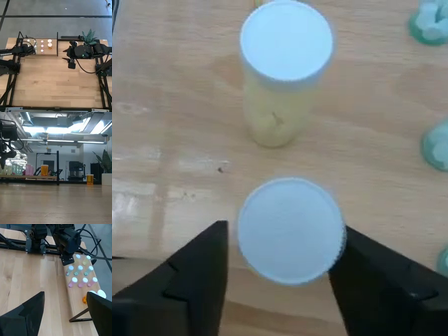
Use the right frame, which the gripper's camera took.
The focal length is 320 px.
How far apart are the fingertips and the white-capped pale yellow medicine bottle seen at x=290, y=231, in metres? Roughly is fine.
~0.03 metres.
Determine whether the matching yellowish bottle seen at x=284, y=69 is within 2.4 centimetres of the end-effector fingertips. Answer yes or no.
No.
